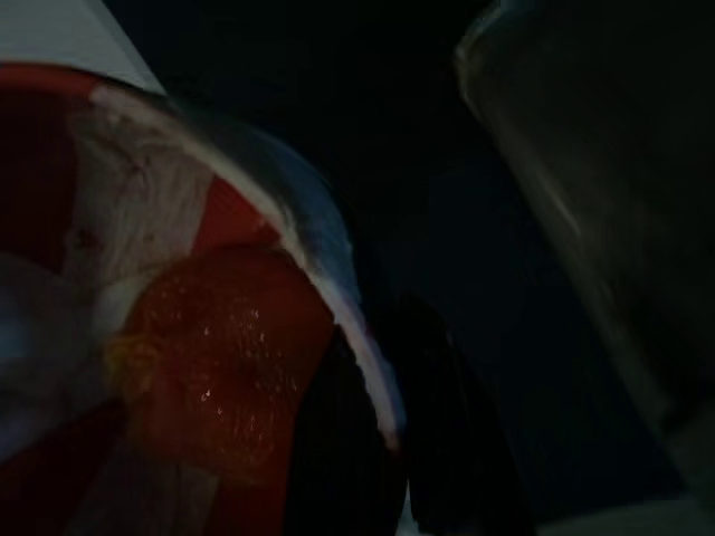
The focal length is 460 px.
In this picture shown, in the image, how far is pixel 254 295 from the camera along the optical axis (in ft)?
0.381

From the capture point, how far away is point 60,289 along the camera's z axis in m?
0.138

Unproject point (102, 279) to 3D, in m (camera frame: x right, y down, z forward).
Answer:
(-0.080, 0.004, 0.140)

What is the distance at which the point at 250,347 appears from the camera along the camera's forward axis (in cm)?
11.7

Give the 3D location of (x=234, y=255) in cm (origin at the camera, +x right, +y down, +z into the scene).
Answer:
(-3.4, -0.3, 12.4)

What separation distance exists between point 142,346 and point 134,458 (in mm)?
39

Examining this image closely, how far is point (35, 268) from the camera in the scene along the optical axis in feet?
0.436

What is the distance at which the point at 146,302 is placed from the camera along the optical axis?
0.424 ft

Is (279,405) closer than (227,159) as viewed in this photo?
No

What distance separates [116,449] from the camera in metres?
0.140

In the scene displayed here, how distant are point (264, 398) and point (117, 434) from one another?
0.060m

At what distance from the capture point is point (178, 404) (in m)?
0.126

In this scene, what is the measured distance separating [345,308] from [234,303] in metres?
0.063

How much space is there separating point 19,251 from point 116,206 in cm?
3.1

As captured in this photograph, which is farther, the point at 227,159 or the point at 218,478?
the point at 218,478

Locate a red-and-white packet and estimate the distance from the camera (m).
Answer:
(169,336), 0.126 m

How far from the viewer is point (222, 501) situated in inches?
5.17
